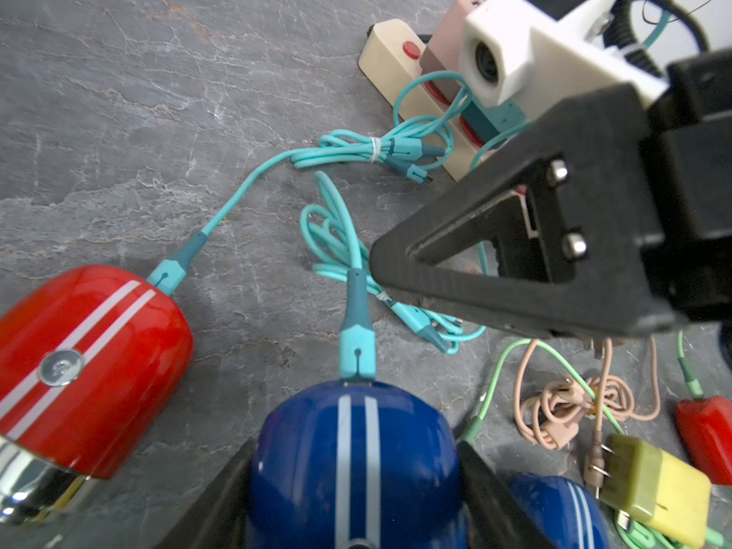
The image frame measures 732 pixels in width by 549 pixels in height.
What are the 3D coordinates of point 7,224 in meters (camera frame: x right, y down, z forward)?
(-0.149, -0.019, 0.122)

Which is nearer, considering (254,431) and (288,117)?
(254,431)

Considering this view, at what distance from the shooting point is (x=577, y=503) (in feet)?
0.520

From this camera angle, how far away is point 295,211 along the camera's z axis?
0.184 m

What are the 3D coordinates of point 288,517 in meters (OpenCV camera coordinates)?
(-0.016, 0.048, 0.063)

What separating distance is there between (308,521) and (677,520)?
0.780 ft

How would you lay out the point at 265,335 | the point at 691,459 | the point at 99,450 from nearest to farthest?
the point at 99,450 < the point at 265,335 < the point at 691,459

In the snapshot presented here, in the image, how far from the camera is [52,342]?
0.091m

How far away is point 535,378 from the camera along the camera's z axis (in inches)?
8.69

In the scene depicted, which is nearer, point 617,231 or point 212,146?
point 617,231

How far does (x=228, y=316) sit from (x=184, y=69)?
14.9 centimetres

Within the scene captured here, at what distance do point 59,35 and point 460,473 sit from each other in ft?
0.868

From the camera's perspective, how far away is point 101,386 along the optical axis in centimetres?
9.3

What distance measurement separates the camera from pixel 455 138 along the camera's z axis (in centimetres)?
24.3

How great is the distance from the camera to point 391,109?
0.260 m

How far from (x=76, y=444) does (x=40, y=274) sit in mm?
77

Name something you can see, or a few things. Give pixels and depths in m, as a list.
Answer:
- red shaver [62,371]: 0.090 m
- cream power strip [388,51]: 0.239 m
- blue electric shaver [355,470]: 0.068 m
- teal plug [355,341]: 0.088 m

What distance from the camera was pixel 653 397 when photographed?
272mm
